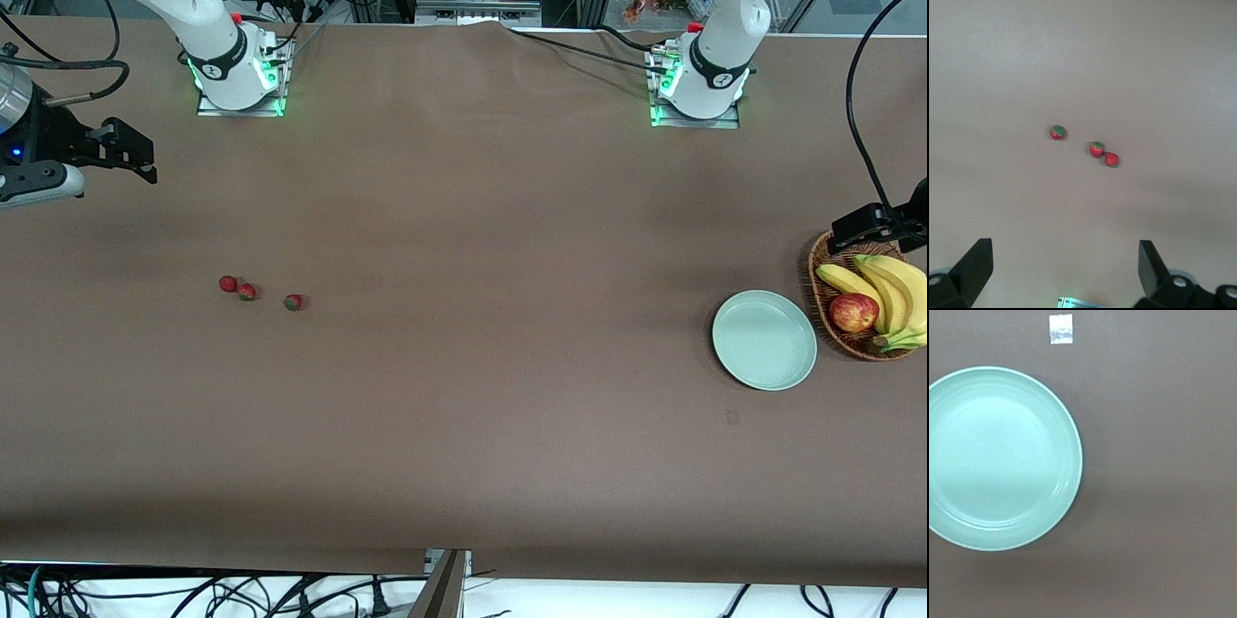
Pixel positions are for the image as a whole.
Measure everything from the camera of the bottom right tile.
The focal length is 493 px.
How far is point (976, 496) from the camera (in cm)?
54.6
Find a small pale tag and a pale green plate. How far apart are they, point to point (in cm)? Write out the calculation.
Small pale tag: at (1060, 329), depth ≈ 52.3 cm
Pale green plate: at (987, 457), depth ≈ 53.9 cm
Gap across the image ≈ 15.7 cm
Depth gap = 53.9 - 52.3 = 1.6 cm
Straight-line distance = √(gap across the image² + depth gap²) = √(15.7² + 1.6²) = 15.8 cm
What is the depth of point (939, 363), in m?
0.526
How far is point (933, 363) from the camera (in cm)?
52.6
